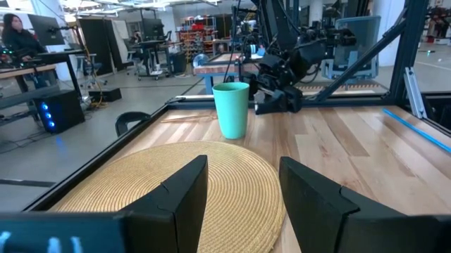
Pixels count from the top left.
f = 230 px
required jaw opening for the cup located at <230, 92>	7.2 centimeters
est. length of the cup located at <230, 92>	13.7 centimeters
the cup located at <230, 92> depth estimate	49.3 centimeters
